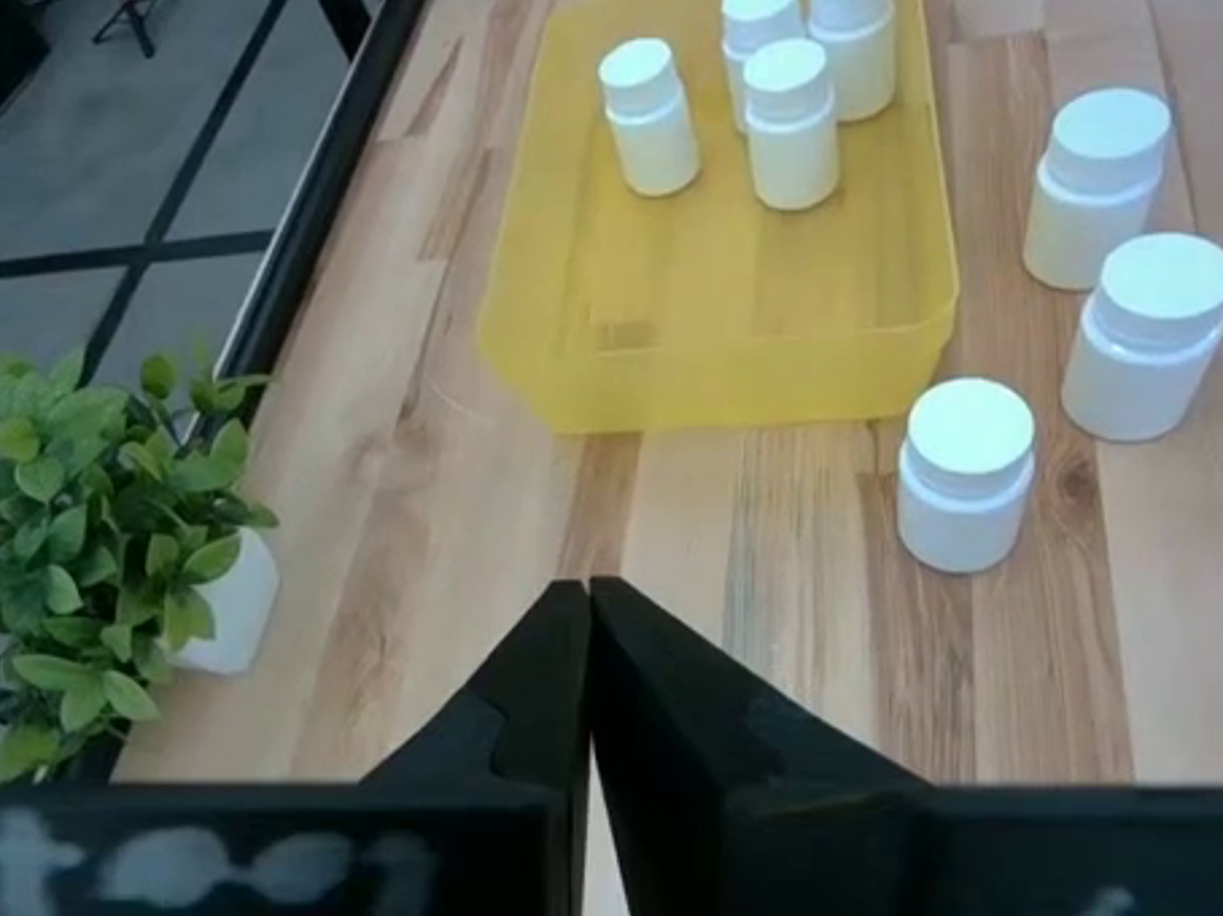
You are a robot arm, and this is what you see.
What is the depth value of the small plant? I need it in inches. ~12.7 inches.
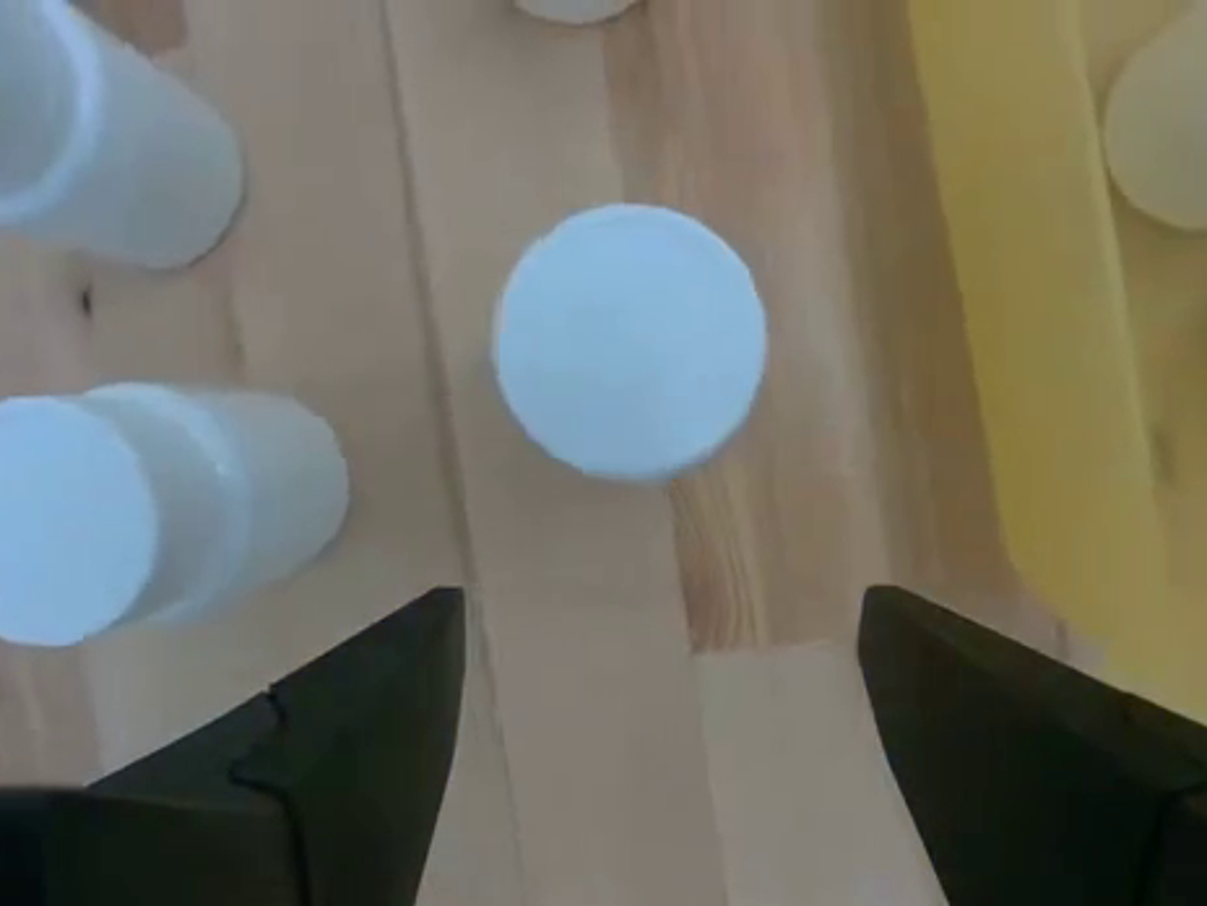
What is the depth value of the round cap @ <630, 329>? I need it in inches. ~4.3 inches.
